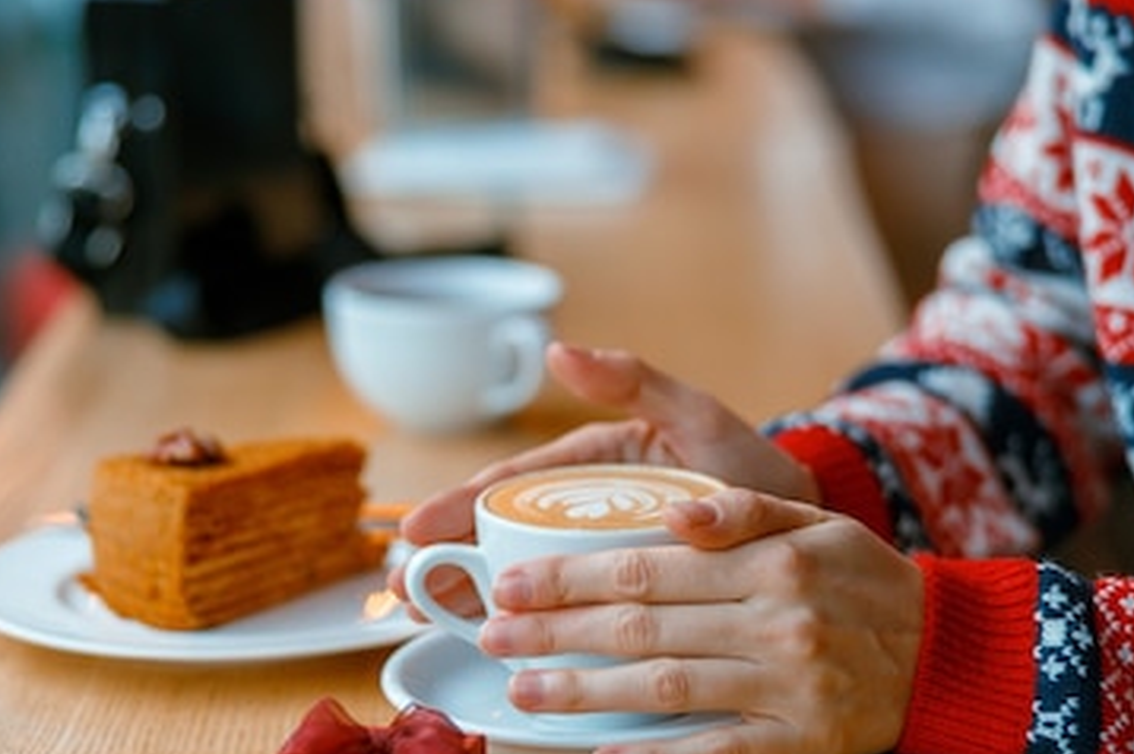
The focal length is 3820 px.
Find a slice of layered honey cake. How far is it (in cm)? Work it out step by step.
Location: (226, 527)
Opposite edges: (93, 549), (362, 502)
Apparent size = √((362 - 93)² + (549 - 502)²) = 273 px
Actual size ≈ 11.2 cm
Distance = focal length · actual size / apparent size = 3820 · 11.2 / 273 = 156.7 cm
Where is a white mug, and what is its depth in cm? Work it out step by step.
Location: (555, 533)
Opposite edges: (416, 606), (711, 476)
Apparent size = √((711 - 416)² + (606 - 476)²) = 322 px
Actual size ≈ 12.2 cm
Distance = focal length · actual size / apparent size = 3820 · 12.2 / 322 = 144.7 cm
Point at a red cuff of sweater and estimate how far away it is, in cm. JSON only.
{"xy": [974, 663], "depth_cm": 141.2}
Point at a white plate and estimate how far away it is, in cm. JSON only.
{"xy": [93, 628], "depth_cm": 154.0}
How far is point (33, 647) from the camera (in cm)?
156.0
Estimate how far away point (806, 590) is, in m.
1.405
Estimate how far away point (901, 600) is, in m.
1.421
